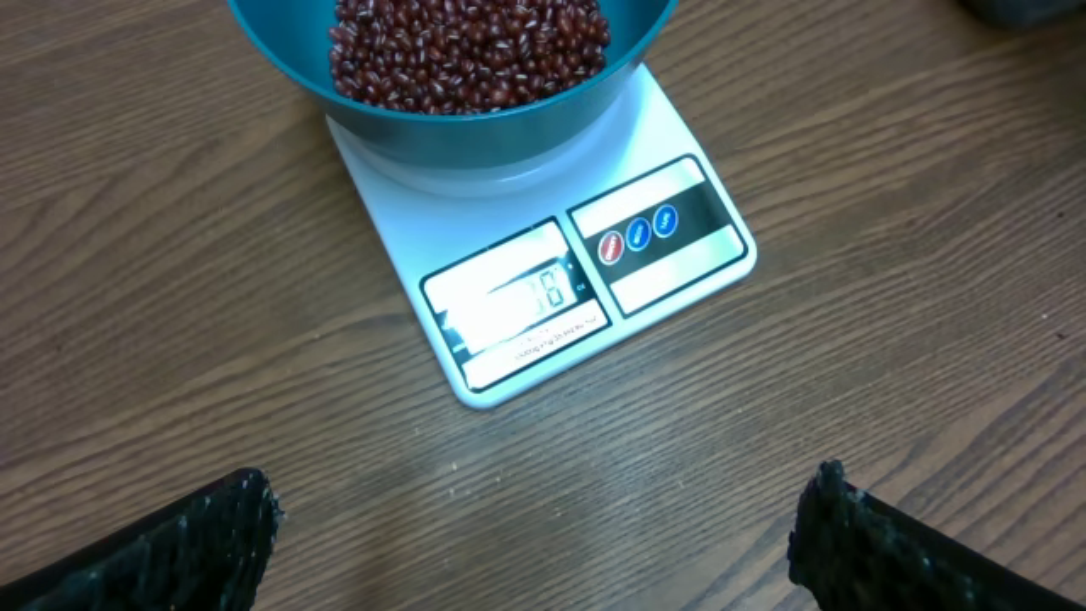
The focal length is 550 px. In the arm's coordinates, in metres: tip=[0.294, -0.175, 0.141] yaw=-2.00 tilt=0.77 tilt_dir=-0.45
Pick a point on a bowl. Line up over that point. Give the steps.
Bowl: at (477, 141)
Where the gripper would land: (535, 494)
Gap right in the picture ≈ -0.022 m
Gap up in the picture ≈ 0.114 m
Picture right, in the arm's axes = (cos(yaw), sin(yaw)) = (cos(-2.00), sin(-2.00)) = (-0.416, -0.909)
Picture up, in the arm's axes = (-sin(yaw), cos(yaw)) = (0.909, -0.416)
Move = gap right × picture right + gap up × picture up = -0.022 × (-0.416, -0.909) + 0.114 × (0.909, -0.416) = (0.113, -0.027) m
Goal = tip + move = (0.294, -0.175) + (0.113, -0.027) = (0.407, -0.202) m
Distance to move = √(0.113² + (-0.027)²) = 0.116 m
Lined up before moving (within 0.02 m)? 0.116 ≥ 0.02, so no
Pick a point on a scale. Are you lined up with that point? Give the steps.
Scale: at (560, 246)
Where the gripper would land: (535, 494)
Gap right in the picture ≈ 0.009 m
Gap up in the picture ≈ 0.104 m
Picture right, in the arm's axes = (cos(yaw), sin(yaw)) = (cos(-2.00), sin(-2.00)) = (-0.416, -0.909)
Picture up, in the arm's axes = (-sin(yaw), cos(yaw)) = (0.909, -0.416)
Move = gap right × picture right + gap up × picture up = 0.009 × (-0.416, -0.909) + 0.104 × (0.909, -0.416) = (0.091, -0.051) m
Goal = tip + move = (0.294, -0.175) + (0.091, -0.051) = (0.385, -0.226) m
Distance to move = √(0.091² + (-0.051)²) = 0.104 m
Lined up (within 0.02 m)? 0.104 ≥ 0.02, so no
